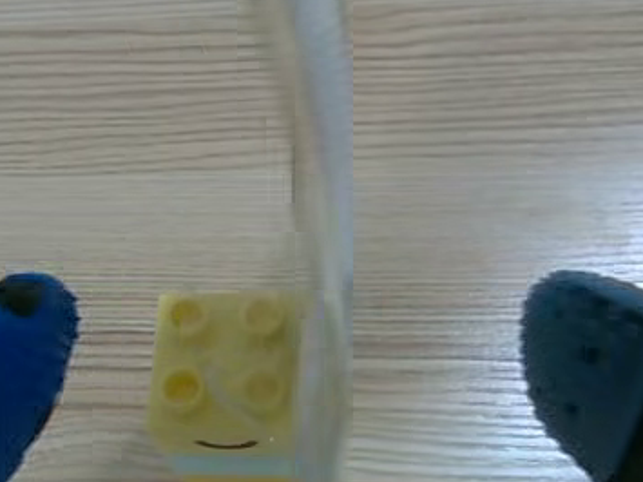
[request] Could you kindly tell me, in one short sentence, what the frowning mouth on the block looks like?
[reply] The mouth on the block is actually a smile, drawn as a thin dark curve.
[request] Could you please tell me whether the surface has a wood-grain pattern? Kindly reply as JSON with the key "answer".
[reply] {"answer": "yes"}
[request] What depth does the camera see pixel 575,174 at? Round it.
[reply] approx. 26 centimetres
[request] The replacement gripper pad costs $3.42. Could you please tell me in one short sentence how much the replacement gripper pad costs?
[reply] The replacement gripper pad costs $3.42.
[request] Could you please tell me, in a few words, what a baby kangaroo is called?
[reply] A joey
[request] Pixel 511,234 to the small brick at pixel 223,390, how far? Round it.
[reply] approx. 12 centimetres
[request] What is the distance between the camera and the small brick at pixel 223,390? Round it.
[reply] approx. 17 centimetres
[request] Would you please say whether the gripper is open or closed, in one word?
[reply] Open
